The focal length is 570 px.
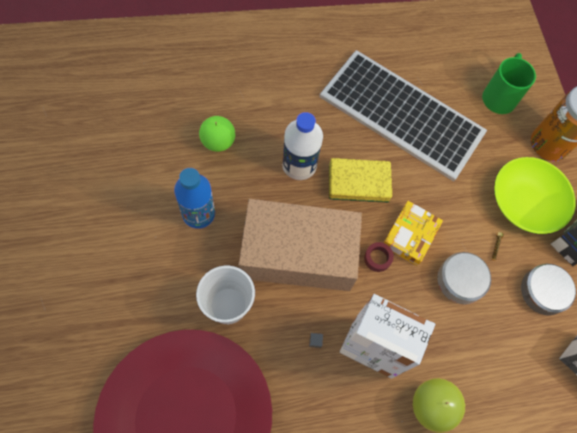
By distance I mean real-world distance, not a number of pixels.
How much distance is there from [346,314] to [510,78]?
0.575 m

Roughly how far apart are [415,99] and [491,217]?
0.269m

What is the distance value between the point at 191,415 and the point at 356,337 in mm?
287

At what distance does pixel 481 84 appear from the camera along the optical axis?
1123 millimetres

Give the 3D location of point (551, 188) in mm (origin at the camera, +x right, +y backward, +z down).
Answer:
(489, -1028, -52)

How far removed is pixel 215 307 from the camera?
3.032ft

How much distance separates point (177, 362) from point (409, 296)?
0.392m

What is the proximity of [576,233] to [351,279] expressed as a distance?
1.289 feet

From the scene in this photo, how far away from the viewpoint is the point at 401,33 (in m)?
1.159

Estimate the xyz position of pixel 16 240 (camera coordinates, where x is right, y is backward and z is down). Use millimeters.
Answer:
(-441, -954, 38)

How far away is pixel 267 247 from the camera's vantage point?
88.7cm

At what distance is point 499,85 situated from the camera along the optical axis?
104.0cm

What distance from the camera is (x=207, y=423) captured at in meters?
0.858

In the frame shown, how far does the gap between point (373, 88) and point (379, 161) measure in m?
0.162

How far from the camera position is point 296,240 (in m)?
0.894

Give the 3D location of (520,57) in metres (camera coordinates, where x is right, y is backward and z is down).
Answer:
(0.443, -1.058, -0.304)

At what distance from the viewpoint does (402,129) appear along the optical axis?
105.6 cm

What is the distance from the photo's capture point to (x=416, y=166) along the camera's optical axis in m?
1.045
